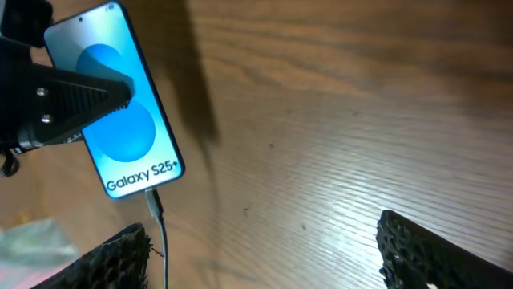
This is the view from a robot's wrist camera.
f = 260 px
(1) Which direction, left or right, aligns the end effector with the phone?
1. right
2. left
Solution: 2
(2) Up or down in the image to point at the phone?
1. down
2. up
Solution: 2
